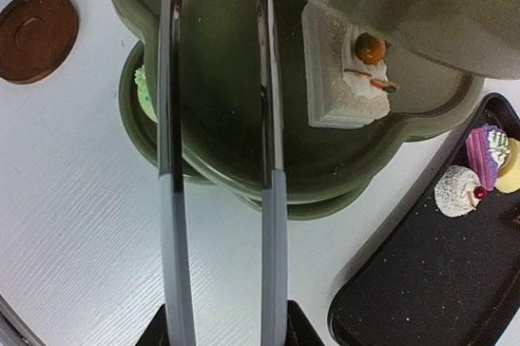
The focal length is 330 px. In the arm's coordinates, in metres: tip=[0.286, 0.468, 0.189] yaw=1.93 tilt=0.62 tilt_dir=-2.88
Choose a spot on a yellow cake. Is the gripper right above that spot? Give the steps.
Yellow cake: pixel (514, 168)
Where the gripper would land: (214, 245)
Error right in the picture ~ 0.326 m
Error up in the picture ~ 0.056 m
Picture right, in the arm's axes = (cos(yaw), sin(yaw)) = (cos(1.93), sin(1.93)) = (-0.352, 0.936)
Picture up, in the arm's axes = (-sin(yaw), cos(yaw)) = (-0.936, -0.352)
Move = error right * picture right + error up * picture up = 0.326 * (-0.352, 0.936) + 0.056 * (-0.936, -0.352) = (-0.167, 0.285) m
Target = tip + move = (0.286, 0.468) + (-0.167, 0.285) = (0.119, 0.753) m
Length of the move = sqrt((-0.167)**2 + 0.285**2) = 0.330 m
Lined up (within 0.02 m)? 0.330 >= 0.02, so no
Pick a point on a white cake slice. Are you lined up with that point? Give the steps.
White cake slice: pixel (343, 76)
Where the gripper would land: (214, 245)
Error right in the picture ~ 0.048 m
Error up in the picture ~ 0.086 m
Picture right, in the arm's axes = (cos(yaw), sin(yaw)) = (cos(1.93), sin(1.93)) = (-0.352, 0.936)
Picture up, in the arm's axes = (-sin(yaw), cos(yaw)) = (-0.936, -0.352)
Move = error right * picture right + error up * picture up = 0.048 * (-0.352, 0.936) + 0.086 * (-0.936, -0.352) = (-0.097, 0.015) m
Target = tip + move = (0.286, 0.468) + (-0.097, 0.015) = (0.189, 0.483) m
Length of the move = sqrt((-0.097)**2 + 0.015**2) = 0.098 m
Lined up (within 0.02 m)? 0.098 >= 0.02, so no
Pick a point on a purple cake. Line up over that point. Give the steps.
Purple cake: pixel (486, 152)
Where the gripper would land: (214, 245)
Error right in the picture ~ 0.290 m
Error up in the picture ~ 0.076 m
Picture right, in the arm's axes = (cos(yaw), sin(yaw)) = (cos(1.93), sin(1.93)) = (-0.352, 0.936)
Picture up, in the arm's axes = (-sin(yaw), cos(yaw)) = (-0.936, -0.352)
Move = error right * picture right + error up * picture up = 0.290 * (-0.352, 0.936) + 0.076 * (-0.936, -0.352) = (-0.173, 0.245) m
Target = tip + move = (0.286, 0.468) + (-0.173, 0.245) = (0.113, 0.713) m
Length of the move = sqrt((-0.173)**2 + 0.245**2) = 0.300 m
Lined up to begin with (within 0.02 m)? 0.300 >= 0.02, so no
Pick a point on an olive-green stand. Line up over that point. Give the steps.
Olive-green stand: pixel (221, 66)
Where the gripper would land: (214, 245)
Error right in the picture ~ 0.000 m
Error up in the picture ~ 0.103 m
Picture right, in the arm's axes = (cos(yaw), sin(yaw)) = (cos(1.93), sin(1.93)) = (-0.352, 0.936)
Picture up, in the arm's axes = (-sin(yaw), cos(yaw)) = (-0.936, -0.352)
Move = error right * picture right + error up * picture up = 0.000 * (-0.352, 0.936) + 0.103 * (-0.936, -0.352) = (-0.096, -0.036) m
Target = tip + move = (0.286, 0.468) + (-0.096, -0.036) = (0.190, 0.432) m
Length of the move = sqrt((-0.096)**2 + (-0.036)**2) = 0.103 m
Lined up to begin with (within 0.02 m)? 0.103 >= 0.02, so no
